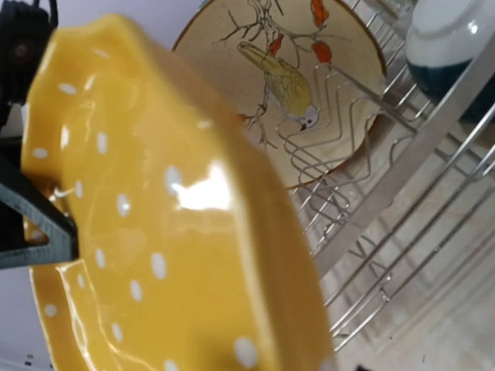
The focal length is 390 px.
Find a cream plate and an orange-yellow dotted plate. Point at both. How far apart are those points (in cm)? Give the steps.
Cream plate: at (258, 49), depth: about 34.5 cm
Orange-yellow dotted plate: at (133, 297), depth: about 13.5 cm
Gap across the image: about 17.1 cm
Depth gap = 34.5 - 13.5 = 21.0 cm
Straight-line distance = sqrt(gap across the image^2 + depth gap^2) = sqrt(17.1^2 + 21.0^2) = 27.1 cm
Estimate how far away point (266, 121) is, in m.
0.375
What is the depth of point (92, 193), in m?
0.154
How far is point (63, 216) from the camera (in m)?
0.177
